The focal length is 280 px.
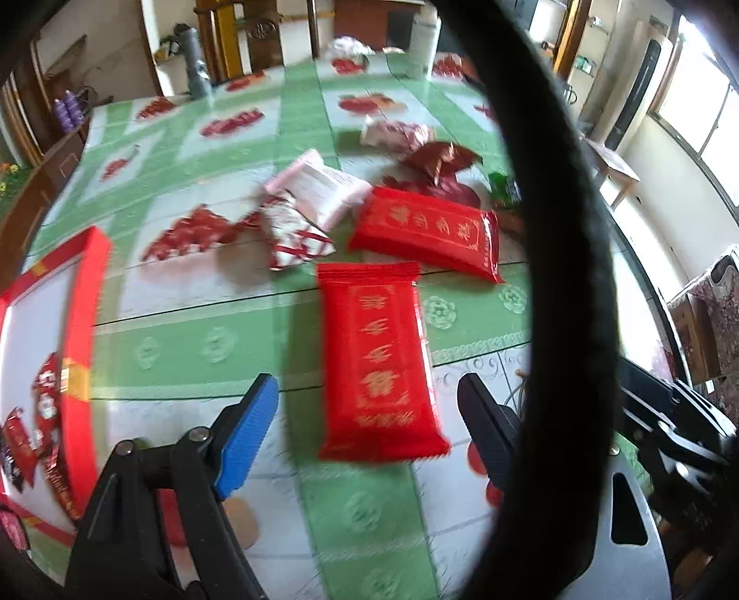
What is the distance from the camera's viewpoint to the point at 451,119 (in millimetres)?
303

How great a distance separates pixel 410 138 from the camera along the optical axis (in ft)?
0.767

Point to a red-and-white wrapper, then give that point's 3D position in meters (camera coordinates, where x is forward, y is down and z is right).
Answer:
[296, 235], at (0.168, -0.043, -0.043)

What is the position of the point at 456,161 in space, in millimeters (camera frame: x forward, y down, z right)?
(209, -120, 75)

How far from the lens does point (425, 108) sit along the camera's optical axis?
0.314 metres

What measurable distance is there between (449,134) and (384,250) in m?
0.207

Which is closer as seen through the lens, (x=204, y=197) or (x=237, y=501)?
(x=237, y=501)

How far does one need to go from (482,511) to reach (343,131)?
0.349 metres

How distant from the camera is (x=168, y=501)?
4.11 inches

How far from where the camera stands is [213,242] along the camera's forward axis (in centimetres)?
18.8

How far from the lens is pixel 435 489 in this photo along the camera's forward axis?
0.402ft

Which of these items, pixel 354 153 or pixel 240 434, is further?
pixel 354 153

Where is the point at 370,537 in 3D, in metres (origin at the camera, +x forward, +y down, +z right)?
(0.109, 0.119, 0.002)

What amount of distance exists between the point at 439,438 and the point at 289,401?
0.079 m

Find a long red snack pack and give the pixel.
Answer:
(376, 363)

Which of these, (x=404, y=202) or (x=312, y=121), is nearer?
(x=404, y=202)

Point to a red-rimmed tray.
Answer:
[77,323]

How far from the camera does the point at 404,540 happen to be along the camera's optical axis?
109mm

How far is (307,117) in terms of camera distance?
28.5cm

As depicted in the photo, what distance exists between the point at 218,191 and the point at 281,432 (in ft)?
0.678

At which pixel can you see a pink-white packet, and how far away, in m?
(318, 187), 0.196 m
